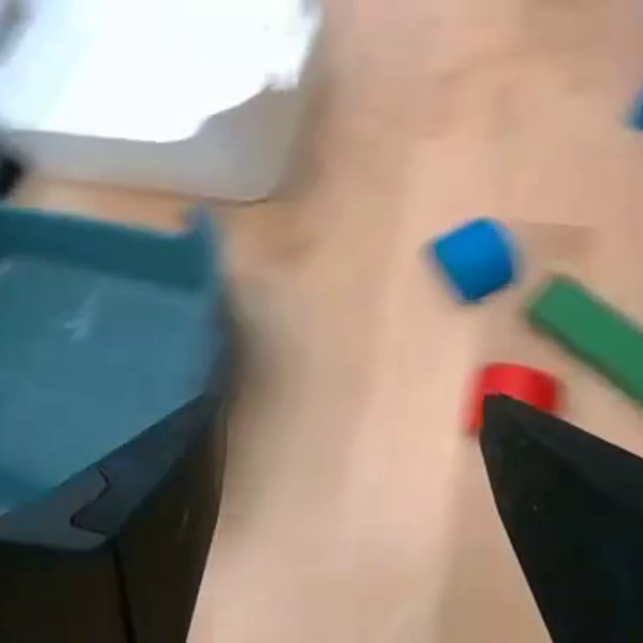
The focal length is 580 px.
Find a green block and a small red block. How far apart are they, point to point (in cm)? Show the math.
Green block: pixel (597, 333), depth ≈ 25.3 cm
Small red block: pixel (515, 381), depth ≈ 24.6 cm
Difference across the image ≈ 4.4 cm
Depth difference = 25.3 - 24.6 = 0.7 cm
Straight-line distance = sqrt(difference across the image^2 + depth difference^2) = sqrt(4.4^2 + 0.7^2) = 4.5 cm
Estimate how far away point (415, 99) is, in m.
0.34
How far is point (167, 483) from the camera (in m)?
0.07
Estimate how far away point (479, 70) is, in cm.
34.2
